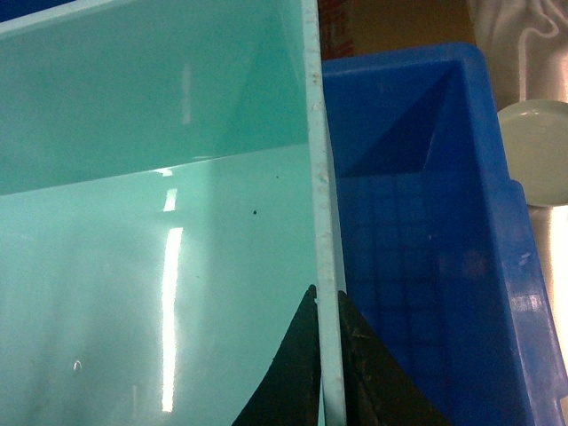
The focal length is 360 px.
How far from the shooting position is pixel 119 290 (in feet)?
0.636

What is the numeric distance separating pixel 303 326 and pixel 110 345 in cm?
15.2

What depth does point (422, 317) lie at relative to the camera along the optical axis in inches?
14.25

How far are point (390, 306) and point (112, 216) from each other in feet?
0.923

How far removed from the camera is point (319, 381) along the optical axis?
0.230 ft

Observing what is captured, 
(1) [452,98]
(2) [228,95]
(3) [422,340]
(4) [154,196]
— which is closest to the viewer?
(2) [228,95]

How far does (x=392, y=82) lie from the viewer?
0.882ft

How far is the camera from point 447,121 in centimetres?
27.9

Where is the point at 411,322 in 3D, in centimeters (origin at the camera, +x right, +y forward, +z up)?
(12.4, 36.1, -10.4)

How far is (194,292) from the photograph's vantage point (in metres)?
0.184

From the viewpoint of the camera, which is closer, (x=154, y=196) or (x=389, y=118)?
(x=154, y=196)

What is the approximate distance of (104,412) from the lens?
0.594 feet

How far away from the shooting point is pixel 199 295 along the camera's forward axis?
18.3 cm

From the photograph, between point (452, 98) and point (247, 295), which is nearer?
point (247, 295)

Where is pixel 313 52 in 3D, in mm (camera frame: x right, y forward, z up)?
(6, 87, 42)

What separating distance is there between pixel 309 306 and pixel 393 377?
0.082 feet

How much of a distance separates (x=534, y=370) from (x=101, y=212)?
23.7 cm

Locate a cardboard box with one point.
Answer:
(399, 26)
